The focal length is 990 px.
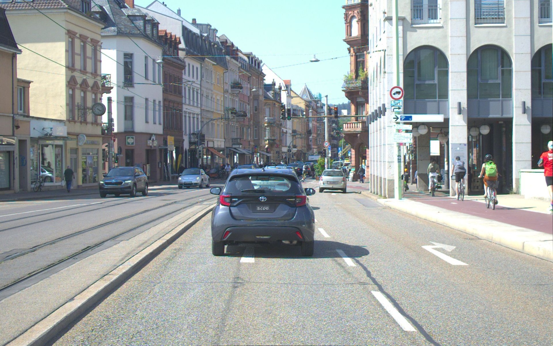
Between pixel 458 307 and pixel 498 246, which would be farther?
pixel 498 246

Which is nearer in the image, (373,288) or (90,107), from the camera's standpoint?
(373,288)

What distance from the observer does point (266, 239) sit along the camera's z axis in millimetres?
15987

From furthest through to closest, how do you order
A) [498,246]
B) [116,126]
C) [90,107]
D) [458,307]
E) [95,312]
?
[116,126]
[90,107]
[498,246]
[458,307]
[95,312]

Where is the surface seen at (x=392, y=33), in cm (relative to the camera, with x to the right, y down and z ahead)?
(561, -643, 4697)

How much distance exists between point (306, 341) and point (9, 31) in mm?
50145

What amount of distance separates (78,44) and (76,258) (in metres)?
53.0

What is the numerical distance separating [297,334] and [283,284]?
12.5 ft

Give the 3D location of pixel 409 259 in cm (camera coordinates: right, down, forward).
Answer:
(225, 149, 1645)

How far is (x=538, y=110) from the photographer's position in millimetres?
44048

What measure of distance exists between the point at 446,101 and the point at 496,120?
657 cm

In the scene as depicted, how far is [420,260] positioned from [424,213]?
14343 millimetres

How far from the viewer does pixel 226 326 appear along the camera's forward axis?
31.0 feet

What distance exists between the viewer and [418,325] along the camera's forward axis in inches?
378

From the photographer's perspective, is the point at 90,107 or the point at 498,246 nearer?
the point at 498,246

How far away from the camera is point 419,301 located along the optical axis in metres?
11.4

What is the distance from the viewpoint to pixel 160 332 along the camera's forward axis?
9.17 meters

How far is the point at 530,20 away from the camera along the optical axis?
44.0 meters

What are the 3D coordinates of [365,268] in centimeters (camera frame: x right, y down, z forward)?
(138, 149, 1489)

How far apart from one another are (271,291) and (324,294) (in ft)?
2.26

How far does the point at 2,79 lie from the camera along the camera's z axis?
54.6 m

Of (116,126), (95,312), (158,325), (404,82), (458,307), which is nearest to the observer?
(158,325)

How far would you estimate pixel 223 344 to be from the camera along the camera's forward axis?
8.45 metres
